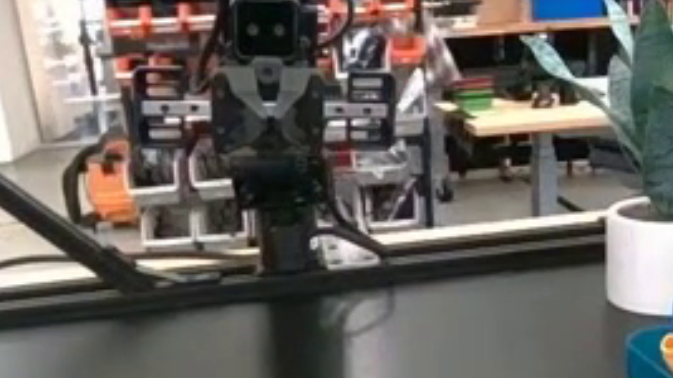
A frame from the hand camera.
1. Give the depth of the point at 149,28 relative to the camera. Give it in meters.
2.235
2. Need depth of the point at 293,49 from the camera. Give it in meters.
0.602
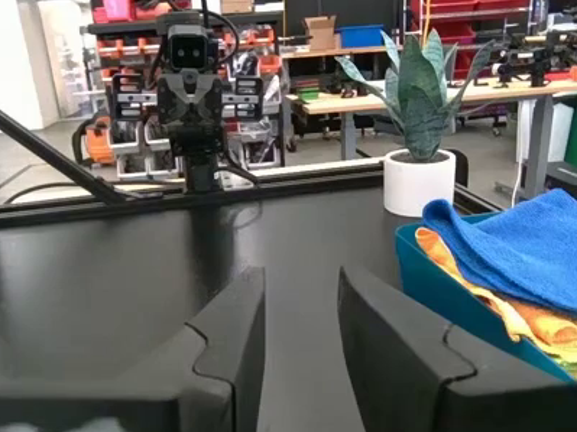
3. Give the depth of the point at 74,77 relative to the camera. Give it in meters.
4.691
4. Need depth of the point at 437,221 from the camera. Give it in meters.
0.393
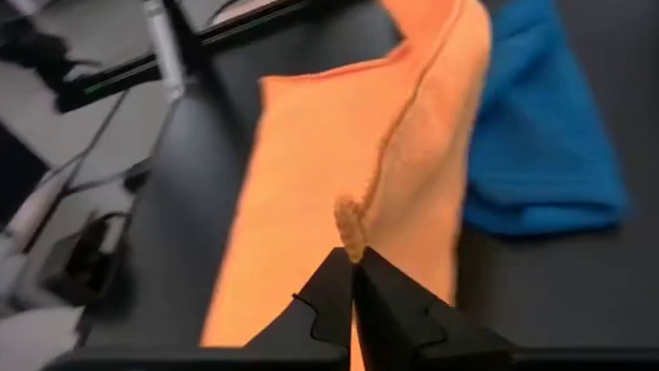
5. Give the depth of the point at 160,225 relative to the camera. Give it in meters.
0.362
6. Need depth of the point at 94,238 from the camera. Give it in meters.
0.340
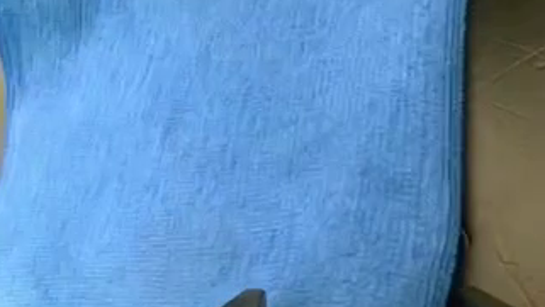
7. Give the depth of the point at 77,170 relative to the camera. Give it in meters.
0.166
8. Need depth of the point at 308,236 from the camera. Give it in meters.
0.122
